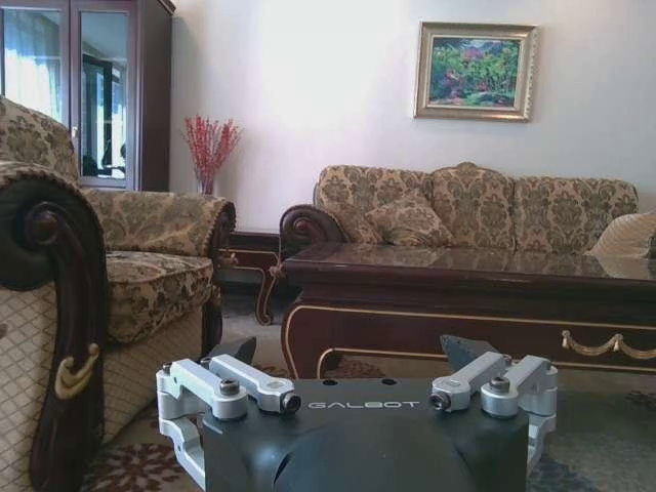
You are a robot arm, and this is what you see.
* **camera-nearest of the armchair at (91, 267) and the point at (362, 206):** the armchair at (91, 267)
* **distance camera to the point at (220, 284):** 2.9 metres
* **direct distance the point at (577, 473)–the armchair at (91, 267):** 1.2 metres
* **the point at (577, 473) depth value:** 1.0 metres
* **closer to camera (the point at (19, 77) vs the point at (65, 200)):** the point at (65, 200)
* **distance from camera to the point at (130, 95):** 2.6 metres
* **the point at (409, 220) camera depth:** 2.4 metres
